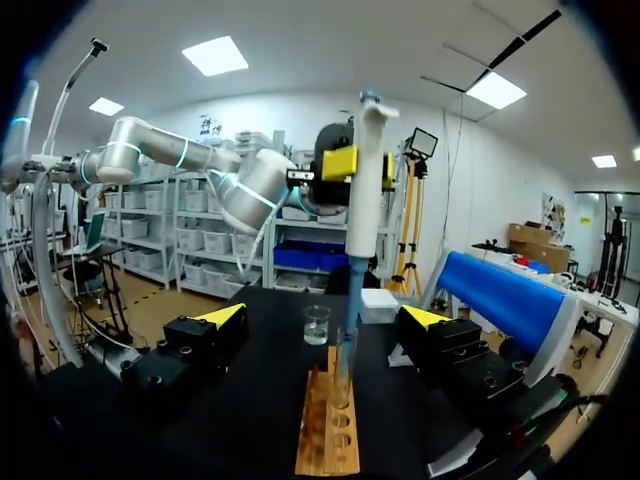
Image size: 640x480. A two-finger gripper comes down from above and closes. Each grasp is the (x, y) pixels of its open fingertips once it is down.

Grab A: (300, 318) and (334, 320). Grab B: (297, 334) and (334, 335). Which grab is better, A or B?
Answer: A

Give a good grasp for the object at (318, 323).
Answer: [[300, 320], [334, 323]]

